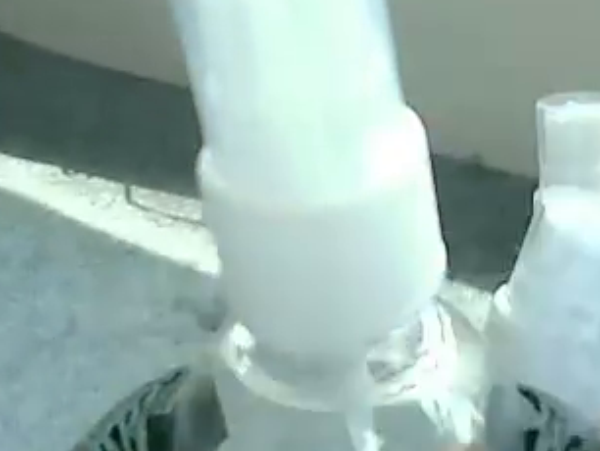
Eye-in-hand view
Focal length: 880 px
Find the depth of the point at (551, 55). 419 millimetres, roughly.
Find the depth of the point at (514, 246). 403 millimetres, roughly.
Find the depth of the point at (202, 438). 111 millimetres, roughly.
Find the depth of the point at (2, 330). 380 millimetres, roughly.
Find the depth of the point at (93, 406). 336 millimetres, roughly.
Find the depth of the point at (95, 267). 414 millimetres, roughly.
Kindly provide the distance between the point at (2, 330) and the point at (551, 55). Around 277 millimetres.
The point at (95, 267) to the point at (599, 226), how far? About 293 millimetres apart.
